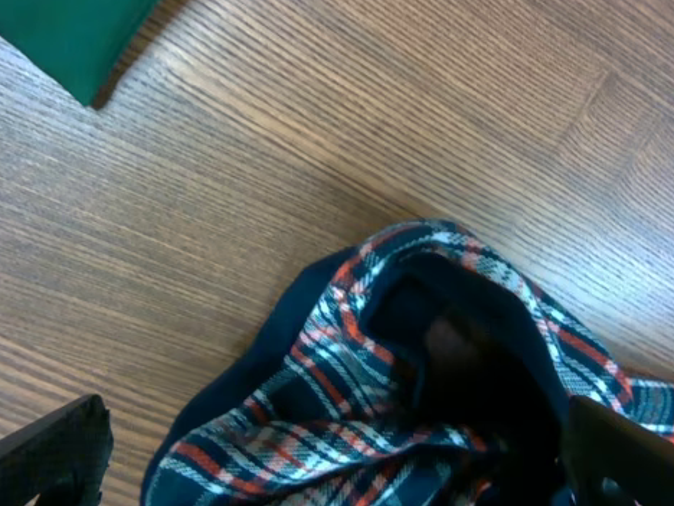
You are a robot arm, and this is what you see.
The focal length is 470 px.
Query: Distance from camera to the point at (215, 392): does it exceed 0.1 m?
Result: Yes.
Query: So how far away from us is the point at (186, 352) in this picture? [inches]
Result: Approximately 8.0 in.
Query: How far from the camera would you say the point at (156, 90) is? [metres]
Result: Approximately 0.172 m.
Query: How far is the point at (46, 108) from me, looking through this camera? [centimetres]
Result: Approximately 16.8 cm.
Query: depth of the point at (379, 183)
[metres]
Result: Approximately 0.197 m.
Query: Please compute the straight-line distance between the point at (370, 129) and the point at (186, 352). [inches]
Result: Approximately 4.8 in.
